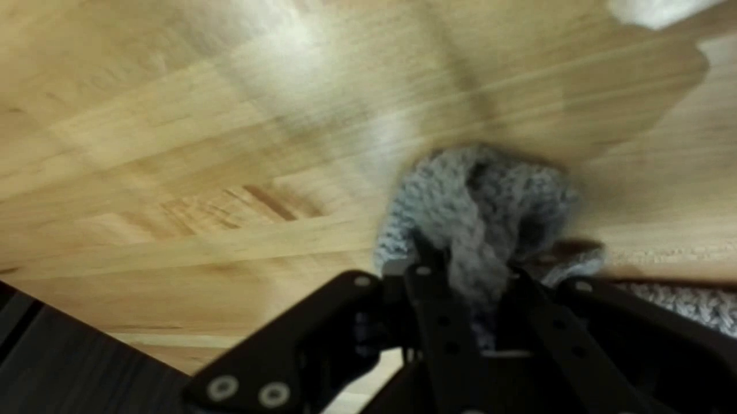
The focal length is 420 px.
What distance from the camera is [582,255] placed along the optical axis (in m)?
0.16

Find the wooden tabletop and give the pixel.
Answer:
(189,155)

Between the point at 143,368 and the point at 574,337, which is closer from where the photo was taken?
the point at 574,337

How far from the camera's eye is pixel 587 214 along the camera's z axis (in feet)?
0.48

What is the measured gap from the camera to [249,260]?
23.1cm

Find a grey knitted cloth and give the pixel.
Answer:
(478, 195)

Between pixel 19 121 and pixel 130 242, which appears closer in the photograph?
pixel 19 121

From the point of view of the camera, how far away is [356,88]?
12.4 cm

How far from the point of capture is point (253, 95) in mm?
135

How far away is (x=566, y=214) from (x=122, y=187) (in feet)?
0.62

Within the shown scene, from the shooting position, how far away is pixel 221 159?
165 millimetres

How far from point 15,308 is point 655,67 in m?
0.79

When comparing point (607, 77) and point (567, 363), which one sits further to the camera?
point (607, 77)

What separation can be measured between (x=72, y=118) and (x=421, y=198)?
0.14 m

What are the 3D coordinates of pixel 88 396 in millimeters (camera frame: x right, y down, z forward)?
(-435, 295, 657)

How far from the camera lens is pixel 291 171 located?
161 mm

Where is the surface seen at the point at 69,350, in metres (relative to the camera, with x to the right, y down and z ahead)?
(-0.460, 0.221, 0.651)

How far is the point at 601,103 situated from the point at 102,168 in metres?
0.20

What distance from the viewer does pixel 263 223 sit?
0.645 ft
